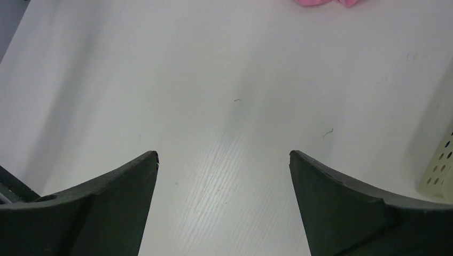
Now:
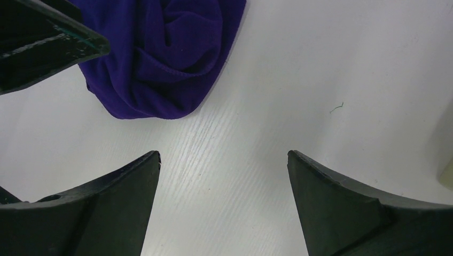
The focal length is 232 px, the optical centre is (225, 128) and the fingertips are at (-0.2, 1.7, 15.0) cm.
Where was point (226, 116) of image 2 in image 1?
[239, 142]
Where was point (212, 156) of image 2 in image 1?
[229, 174]
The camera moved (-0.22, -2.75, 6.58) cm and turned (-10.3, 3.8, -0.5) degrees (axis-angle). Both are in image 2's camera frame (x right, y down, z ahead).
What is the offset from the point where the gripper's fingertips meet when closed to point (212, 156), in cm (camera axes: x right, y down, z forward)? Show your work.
In image 1: (229, 174)
Lens distortion: small
Corrected for the turn = (229, 174) rotated by (10.3, -3.8, 0.5) degrees = (213, 132)
Shift in y = 132 - 156 = -24 px
Pixels from centre = 132 - 128 = 4 px
Depth = (focal length * move down - pixels from centre * move ahead) / shift = (232 * (-2.75) - 4 * 6.58) / (-24) = (-638 - 26.32) / (-24) = -664.32 / (-24) = 27.7 cm
Right of the camera = (x - centre x) * depth / focal length = (212 - 225) * 27.7 / 232 = -1.6 cm
Down from the camera = (y - centre y) * depth / focal length = (156 - 128) * 27.7 / 232 = 3.3 cm
Offset = (right, down, depth) - fingertips = (-1.6, 3.3, 27.7) - (-0.2, 1.7, 15.0) = (-1.4, 1.6, 12.7) cm
Is that point where the fingertips would close? no
